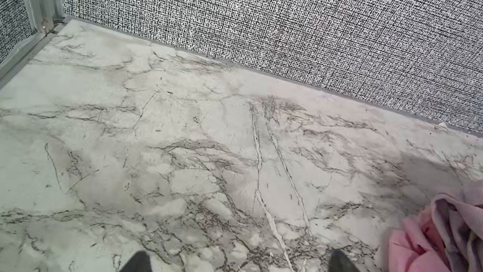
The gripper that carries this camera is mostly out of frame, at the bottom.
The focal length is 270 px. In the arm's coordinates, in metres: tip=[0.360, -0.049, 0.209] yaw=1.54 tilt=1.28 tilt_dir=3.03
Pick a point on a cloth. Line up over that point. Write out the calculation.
Cloth: pixel (443, 255)
Spot straight below the gripper: below the image
Error right in the image ≈ 0.300 m
Error up in the image ≈ 0.086 m
Image right, in the arm's axes = (cos(yaw), sin(yaw)) = (cos(1.54), sin(1.54)) = (0.031, 1.000)
Image up, in the arm's axes = (-sin(yaw), cos(yaw)) = (-1.000, 0.031)
Move = error right × image right + error up × image up = 0.300 × (0.031, 1.000) + 0.086 × (-1.000, 0.031) = (-0.077, 0.303) m
Target = tip + move = (0.360, -0.049) + (-0.077, 0.303) = (0.283, 0.254) m
Length of the move = √((-0.077)² + 0.303²) = 0.313 m
Lined up before the move (within 0.02 m)? 0.313 ≥ 0.02, so no
